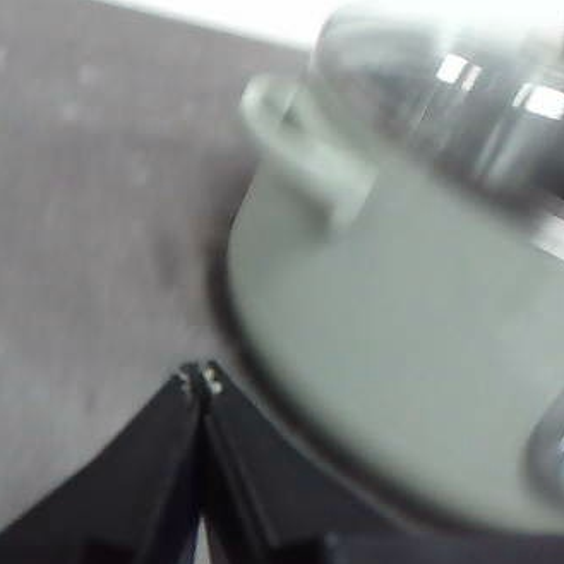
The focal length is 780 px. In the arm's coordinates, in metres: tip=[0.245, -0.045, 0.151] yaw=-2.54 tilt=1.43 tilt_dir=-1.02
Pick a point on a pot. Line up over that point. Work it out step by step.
Pot: at (446, 335)
Going straight down, the gripper lands: below the image
Gap right in the image ≈ 0.108 m
Gap up in the image ≈ 0.122 m
Image right, in the arm's axes = (cos(yaw), sin(yaw)) = (cos(-2.54), sin(-2.54)) = (-0.824, -0.566)
Image up, in the arm's axes = (-sin(yaw), cos(yaw)) = (0.566, -0.824)
Move = gap right * image right + gap up * image up = 0.108 * (-0.824, -0.566) + 0.122 * (0.566, -0.824) = (-0.020, -0.162) m
Target = tip + move = (0.245, -0.045) + (-0.020, -0.162) = (0.225, -0.207) m
Length of the move = sqrt((-0.020)^2 + (-0.162)^2) = 0.163 m
Already lined up (within 0.02 m)? 0.163 >= 0.02, so no
